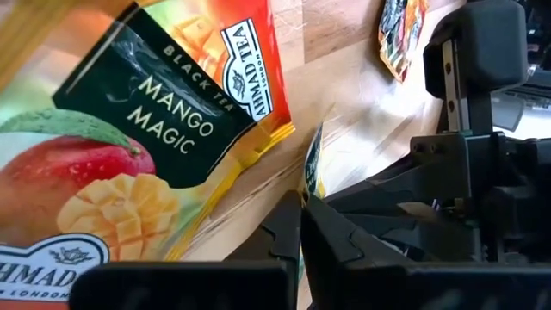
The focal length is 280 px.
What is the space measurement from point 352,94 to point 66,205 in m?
0.14

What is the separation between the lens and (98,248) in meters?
0.07

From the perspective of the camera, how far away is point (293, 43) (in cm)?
11.1

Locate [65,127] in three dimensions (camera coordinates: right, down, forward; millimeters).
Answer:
(-42, -6, 55)

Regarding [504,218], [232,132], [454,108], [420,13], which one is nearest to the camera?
[232,132]

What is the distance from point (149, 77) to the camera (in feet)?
0.20

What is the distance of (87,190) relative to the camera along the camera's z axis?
0.202 feet

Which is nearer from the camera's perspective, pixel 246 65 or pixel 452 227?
pixel 246 65

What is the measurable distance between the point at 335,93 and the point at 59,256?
13.0cm

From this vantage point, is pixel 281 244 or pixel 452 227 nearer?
pixel 281 244

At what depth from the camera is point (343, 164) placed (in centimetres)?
18.4

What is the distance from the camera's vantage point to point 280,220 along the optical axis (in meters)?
0.08

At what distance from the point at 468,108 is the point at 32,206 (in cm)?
17.5

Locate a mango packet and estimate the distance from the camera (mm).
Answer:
(129, 147), 64 mm

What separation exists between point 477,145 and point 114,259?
0.488 ft

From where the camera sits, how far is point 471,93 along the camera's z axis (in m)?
0.14

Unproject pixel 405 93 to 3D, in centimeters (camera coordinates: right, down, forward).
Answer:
(10.9, -5.5, 23.6)

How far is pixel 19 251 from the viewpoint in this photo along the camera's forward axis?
2.26 inches
